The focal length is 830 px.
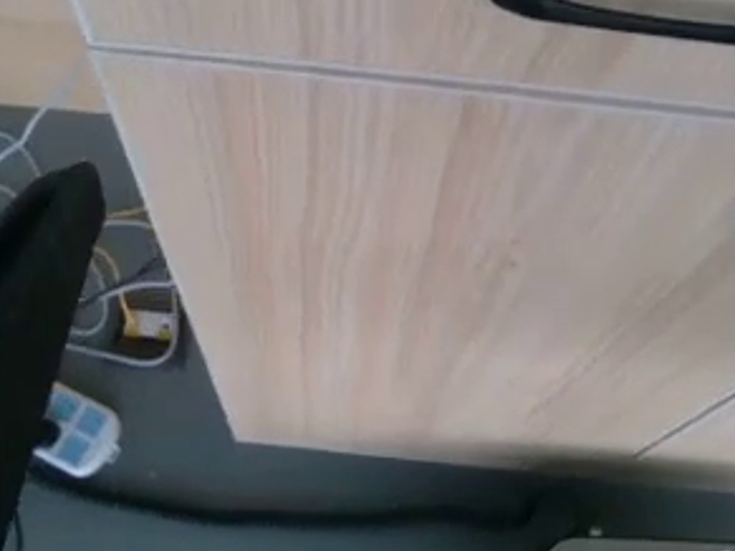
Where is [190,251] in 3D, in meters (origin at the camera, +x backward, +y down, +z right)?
(-0.508, -0.015, -0.105)

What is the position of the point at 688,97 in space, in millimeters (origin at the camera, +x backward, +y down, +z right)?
(-332, -71, 128)

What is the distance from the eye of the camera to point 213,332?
632 millimetres

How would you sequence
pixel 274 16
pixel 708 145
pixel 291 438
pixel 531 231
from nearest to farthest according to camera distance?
1. pixel 274 16
2. pixel 708 145
3. pixel 531 231
4. pixel 291 438

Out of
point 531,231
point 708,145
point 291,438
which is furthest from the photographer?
point 291,438

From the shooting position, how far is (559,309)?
1.780ft

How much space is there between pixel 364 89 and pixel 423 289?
0.206 metres

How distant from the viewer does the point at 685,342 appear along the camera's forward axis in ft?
1.888

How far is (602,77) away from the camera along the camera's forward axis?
0.325 meters

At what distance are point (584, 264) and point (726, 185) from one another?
10.4 centimetres

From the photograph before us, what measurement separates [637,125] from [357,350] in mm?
337

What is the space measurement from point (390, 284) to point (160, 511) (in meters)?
0.575

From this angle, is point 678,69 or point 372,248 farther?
point 372,248

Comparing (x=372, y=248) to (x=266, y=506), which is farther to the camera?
(x=266, y=506)

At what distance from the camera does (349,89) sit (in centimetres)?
34.6

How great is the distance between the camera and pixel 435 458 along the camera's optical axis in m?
0.959

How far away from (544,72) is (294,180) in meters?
0.146

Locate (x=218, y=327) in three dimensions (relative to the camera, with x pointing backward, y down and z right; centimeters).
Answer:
(-62.6, 3.7, -10.8)

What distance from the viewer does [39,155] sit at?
1.111 meters

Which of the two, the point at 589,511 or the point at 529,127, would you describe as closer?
the point at 529,127

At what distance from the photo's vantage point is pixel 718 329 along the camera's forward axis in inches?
21.53

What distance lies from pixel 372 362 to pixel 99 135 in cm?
63.7

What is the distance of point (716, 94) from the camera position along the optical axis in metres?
0.329
